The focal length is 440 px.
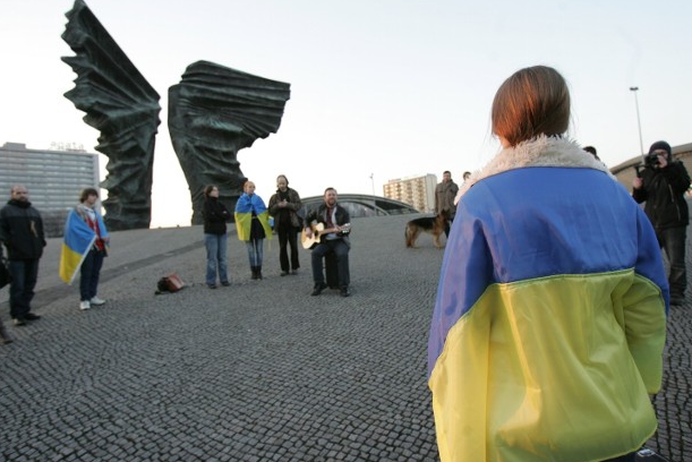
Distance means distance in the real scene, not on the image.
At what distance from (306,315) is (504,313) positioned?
4183 millimetres

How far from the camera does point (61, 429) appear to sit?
2.72 m

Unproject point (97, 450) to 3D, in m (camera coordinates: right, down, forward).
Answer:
(-1.38, 1.22, 2.47)

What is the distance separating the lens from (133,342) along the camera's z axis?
4424 millimetres

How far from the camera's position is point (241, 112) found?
1887 cm

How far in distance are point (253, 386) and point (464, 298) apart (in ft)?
8.28

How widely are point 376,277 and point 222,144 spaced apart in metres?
13.4

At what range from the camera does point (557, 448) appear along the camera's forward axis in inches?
40.1

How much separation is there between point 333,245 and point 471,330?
539 cm

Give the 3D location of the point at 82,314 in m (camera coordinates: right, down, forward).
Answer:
(-3.44, 1.09, 5.79)

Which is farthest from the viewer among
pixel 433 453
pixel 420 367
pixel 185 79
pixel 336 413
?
pixel 185 79

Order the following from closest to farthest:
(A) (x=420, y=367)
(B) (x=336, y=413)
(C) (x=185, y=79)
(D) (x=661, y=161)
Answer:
(B) (x=336, y=413) → (A) (x=420, y=367) → (D) (x=661, y=161) → (C) (x=185, y=79)

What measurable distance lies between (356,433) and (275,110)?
18.4 metres

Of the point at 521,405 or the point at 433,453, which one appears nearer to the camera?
the point at 521,405

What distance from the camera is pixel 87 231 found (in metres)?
6.15

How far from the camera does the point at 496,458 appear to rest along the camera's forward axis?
1.05 meters

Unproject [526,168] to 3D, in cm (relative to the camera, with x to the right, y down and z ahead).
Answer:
(44, -15, 108)

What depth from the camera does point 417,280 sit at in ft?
21.9

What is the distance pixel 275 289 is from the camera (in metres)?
6.75

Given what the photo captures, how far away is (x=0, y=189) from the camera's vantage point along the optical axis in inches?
2888

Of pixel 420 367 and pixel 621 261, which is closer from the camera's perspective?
pixel 621 261

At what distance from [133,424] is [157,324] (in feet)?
8.09

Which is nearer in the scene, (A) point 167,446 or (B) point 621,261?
(B) point 621,261
